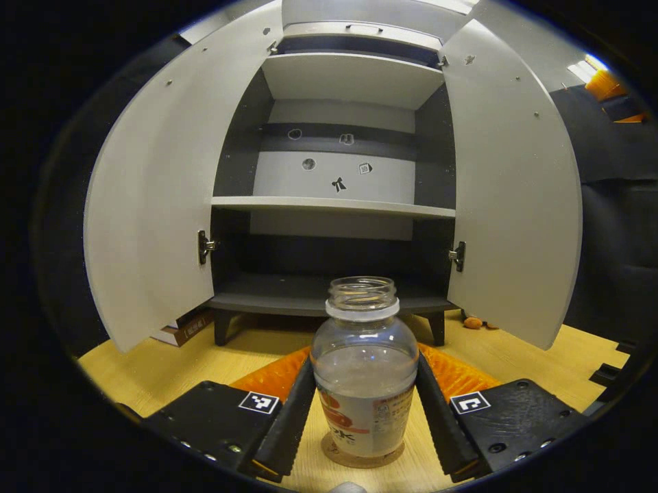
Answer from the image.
farther item, the spot at column 404, row 209 vs the spot at column 528, row 318: spot at column 404, row 209
the spot at column 530, row 180 z-depth (cm): 18
the spot at column 250, row 124 range from camera (cm): 44
the spot at column 369, row 95 z distance from camera (cm): 52
camera range to the spot at column 554, row 229 (cm): 15
camera-to-spot at column 269, row 113 distance (cm): 55
